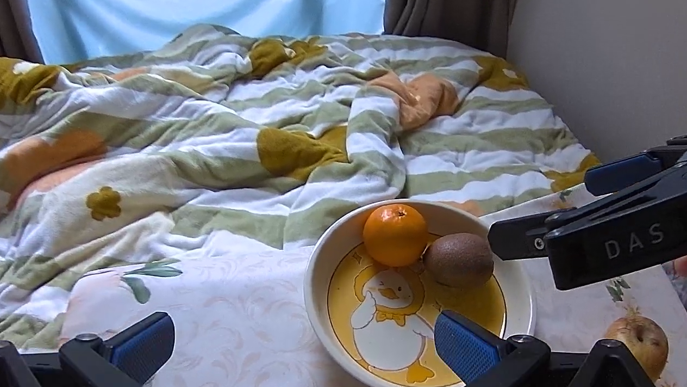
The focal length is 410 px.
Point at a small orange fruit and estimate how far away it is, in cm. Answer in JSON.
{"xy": [396, 229], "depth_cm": 33.0}
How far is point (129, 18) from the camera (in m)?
1.206
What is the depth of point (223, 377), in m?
0.293
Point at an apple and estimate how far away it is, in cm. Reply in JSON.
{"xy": [637, 332], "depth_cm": 24.1}
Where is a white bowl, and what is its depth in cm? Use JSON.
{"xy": [342, 239], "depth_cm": 35.7}
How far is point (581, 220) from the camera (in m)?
0.123
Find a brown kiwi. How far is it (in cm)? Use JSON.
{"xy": [460, 259], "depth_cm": 31.7}
